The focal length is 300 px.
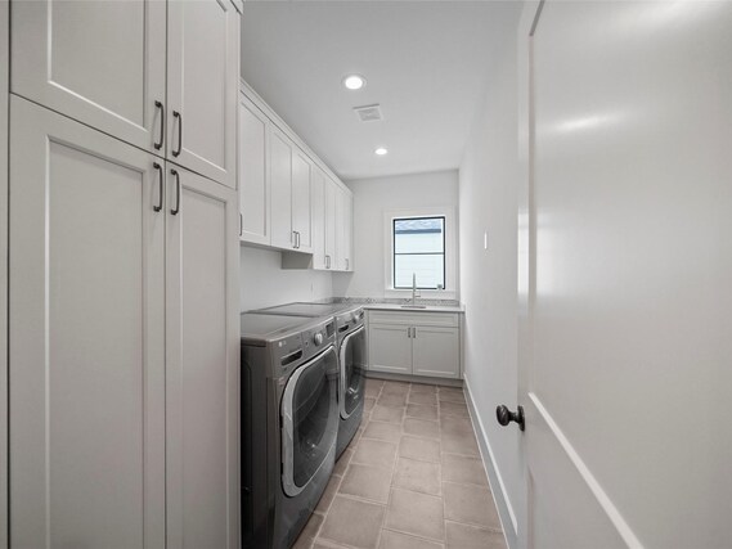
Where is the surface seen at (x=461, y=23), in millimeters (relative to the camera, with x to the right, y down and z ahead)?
(466, -1251, 1525)

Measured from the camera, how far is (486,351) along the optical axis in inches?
80.7

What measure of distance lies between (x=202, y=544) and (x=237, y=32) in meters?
1.91

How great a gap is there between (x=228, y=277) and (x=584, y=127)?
3.65ft

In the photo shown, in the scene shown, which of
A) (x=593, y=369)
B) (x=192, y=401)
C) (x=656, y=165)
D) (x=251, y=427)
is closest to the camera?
(x=656, y=165)

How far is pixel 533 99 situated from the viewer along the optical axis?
782 millimetres

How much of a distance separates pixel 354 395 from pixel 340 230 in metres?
1.91

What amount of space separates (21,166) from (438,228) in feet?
12.4

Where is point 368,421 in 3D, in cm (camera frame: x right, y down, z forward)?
(1, 126, 258)

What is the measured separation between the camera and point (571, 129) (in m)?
0.57

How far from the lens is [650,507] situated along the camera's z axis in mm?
376

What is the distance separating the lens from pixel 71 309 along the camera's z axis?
0.62 meters

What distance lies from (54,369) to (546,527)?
1.09m

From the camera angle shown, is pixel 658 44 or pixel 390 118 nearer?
pixel 658 44

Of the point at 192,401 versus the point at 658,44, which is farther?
the point at 192,401

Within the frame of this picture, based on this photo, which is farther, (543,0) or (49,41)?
(543,0)

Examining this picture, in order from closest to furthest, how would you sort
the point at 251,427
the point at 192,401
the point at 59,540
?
the point at 59,540 < the point at 192,401 < the point at 251,427

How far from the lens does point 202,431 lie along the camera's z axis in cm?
99

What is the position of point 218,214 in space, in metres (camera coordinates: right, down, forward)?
(-0.56, -0.23, 1.08)

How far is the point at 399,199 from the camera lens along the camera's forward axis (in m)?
3.99

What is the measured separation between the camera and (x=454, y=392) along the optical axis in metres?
3.27

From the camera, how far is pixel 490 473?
72.6 inches

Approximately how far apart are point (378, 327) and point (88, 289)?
3.05 metres
